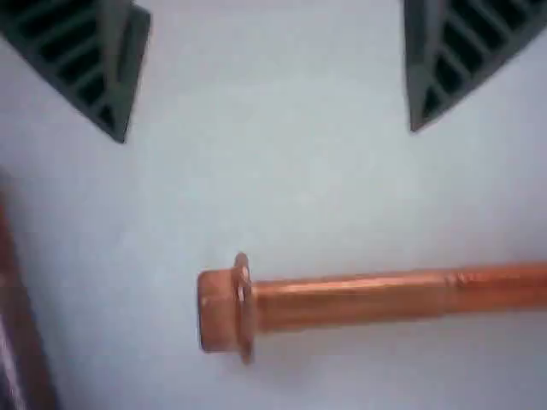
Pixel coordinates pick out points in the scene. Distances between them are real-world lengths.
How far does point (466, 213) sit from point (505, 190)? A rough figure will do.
0.02 meters
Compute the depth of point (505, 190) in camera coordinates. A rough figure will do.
0.19 meters
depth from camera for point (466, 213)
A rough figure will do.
0.20 meters
